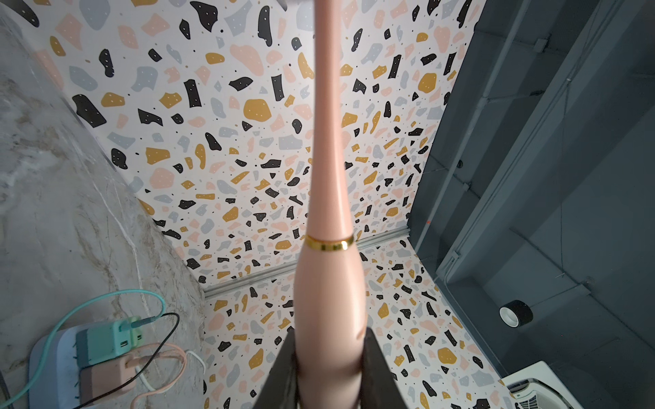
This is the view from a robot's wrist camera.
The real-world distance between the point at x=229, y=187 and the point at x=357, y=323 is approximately 67 cm.
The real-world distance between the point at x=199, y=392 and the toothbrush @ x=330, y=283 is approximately 80 cm.
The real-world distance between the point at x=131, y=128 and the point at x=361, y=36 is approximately 55 cm.
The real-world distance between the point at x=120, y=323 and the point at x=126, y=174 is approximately 39 cm.
